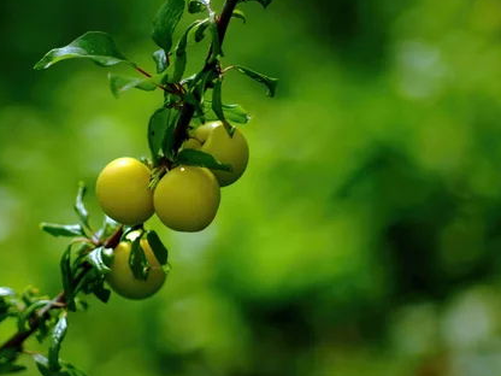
The z-distance from the camera to the round fruit seen at column 125, row 191 is 55.2 centimetres.
From the lens, the green leaf seen at column 87, row 50 is about 53.3 centimetres away.
The z-distance from the camera to the spot at column 145, row 182 is 55.7 centimetres.
